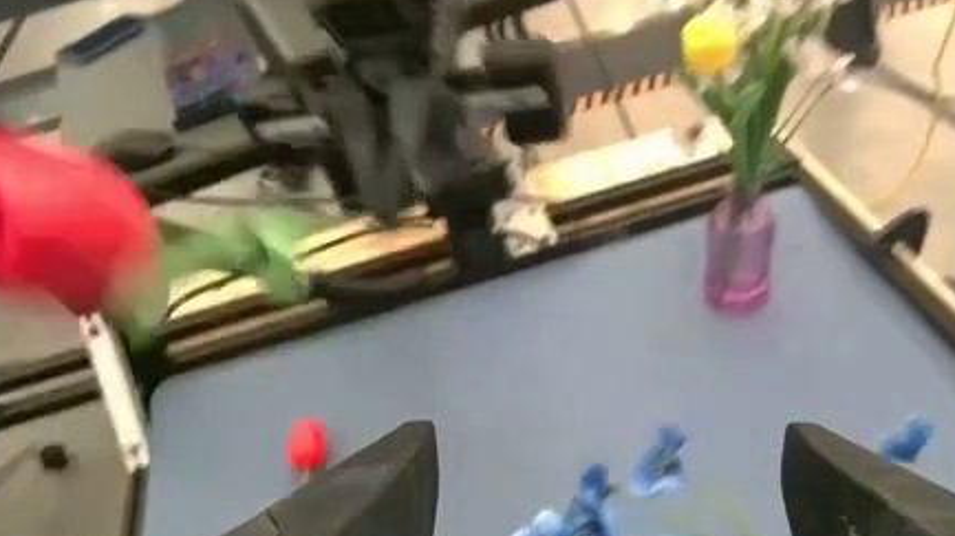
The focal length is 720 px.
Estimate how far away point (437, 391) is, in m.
0.688
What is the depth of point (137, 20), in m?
1.275
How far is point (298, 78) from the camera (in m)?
0.401
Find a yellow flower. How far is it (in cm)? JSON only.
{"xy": [711, 31], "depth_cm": 45.5}
